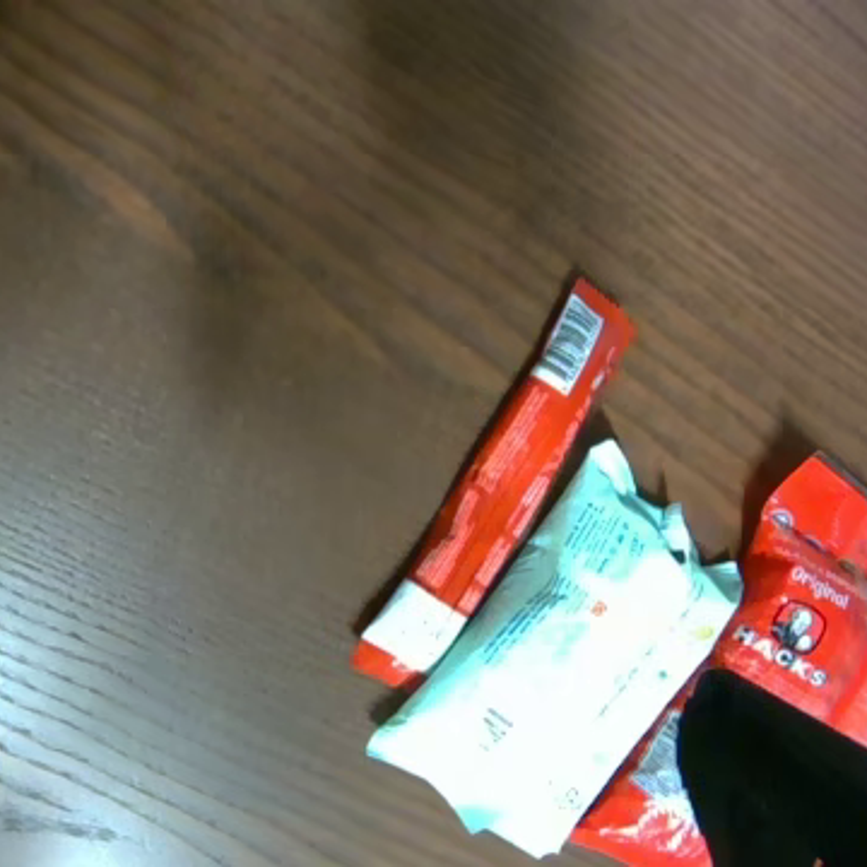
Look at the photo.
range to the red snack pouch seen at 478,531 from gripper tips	181 millimeters
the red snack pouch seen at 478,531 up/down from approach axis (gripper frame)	down by 75 millimeters
